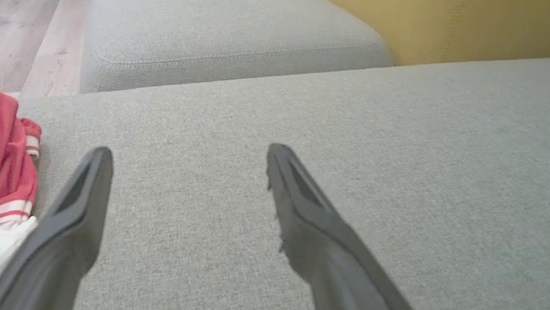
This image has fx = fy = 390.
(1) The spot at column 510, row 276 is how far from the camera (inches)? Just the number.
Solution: 10.4
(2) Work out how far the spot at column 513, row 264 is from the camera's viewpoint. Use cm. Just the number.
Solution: 27.3
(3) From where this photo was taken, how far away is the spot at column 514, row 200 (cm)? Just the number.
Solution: 31.8
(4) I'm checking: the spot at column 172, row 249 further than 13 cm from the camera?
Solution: yes
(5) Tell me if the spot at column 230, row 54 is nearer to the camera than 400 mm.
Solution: no
